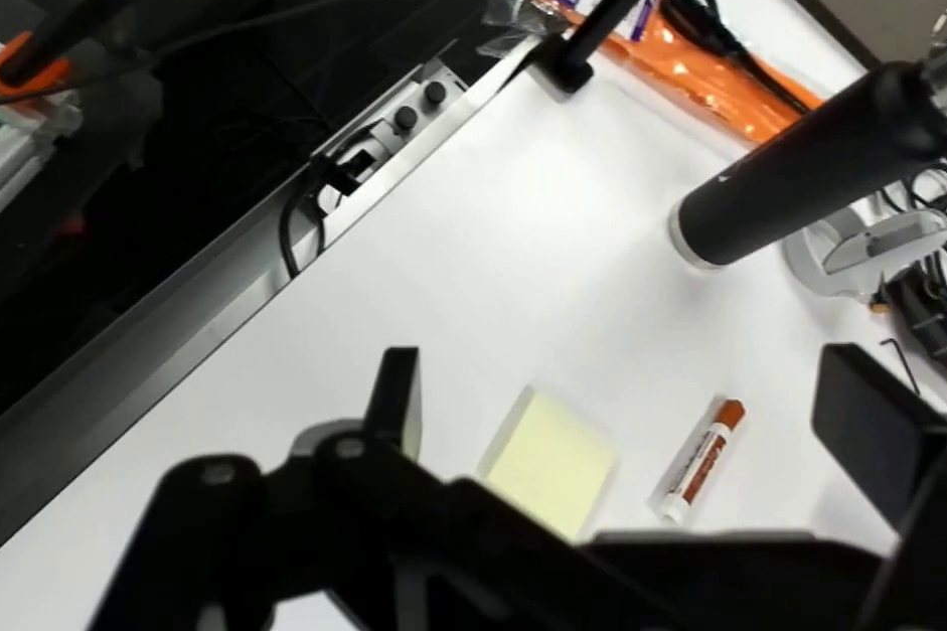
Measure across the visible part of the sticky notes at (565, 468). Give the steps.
Real span ≈ 8.9 cm
Edge pixels: (500, 427), (606, 494)
Span in pixels = √((606 − 500)² + (494 − 427)²) = 125 px
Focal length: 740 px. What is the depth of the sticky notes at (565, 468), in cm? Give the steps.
Depth = focal length × real span ÷ span in pixels = 740 × 8.9 ÷ 125 = 52.7 cm
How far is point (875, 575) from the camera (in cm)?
8.9
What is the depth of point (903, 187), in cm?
73.0
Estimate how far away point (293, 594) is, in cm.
11.5
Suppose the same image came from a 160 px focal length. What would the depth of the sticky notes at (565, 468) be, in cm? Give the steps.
Depth = focal length × real span ÷ span in pixels = 160 × 8.9 ÷ 125 = 11.4 cm
